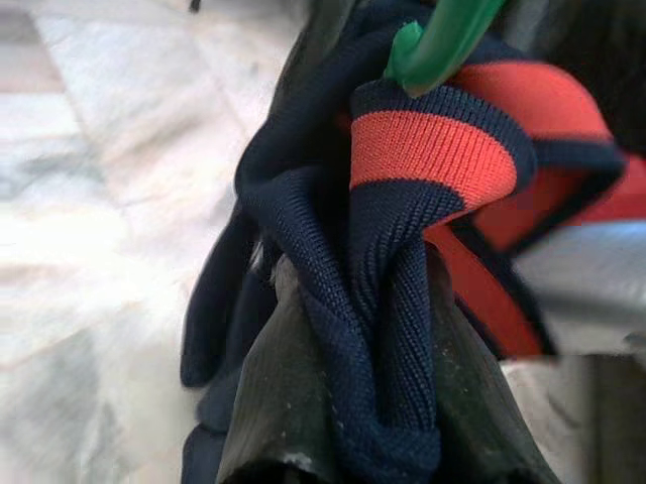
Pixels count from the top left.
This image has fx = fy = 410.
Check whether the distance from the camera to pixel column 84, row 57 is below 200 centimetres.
yes

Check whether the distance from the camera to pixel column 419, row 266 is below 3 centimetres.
no

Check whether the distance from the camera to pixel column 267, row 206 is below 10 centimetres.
yes

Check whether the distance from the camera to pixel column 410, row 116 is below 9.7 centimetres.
yes

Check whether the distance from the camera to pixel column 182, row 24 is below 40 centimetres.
no

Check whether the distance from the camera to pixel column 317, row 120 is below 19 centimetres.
yes

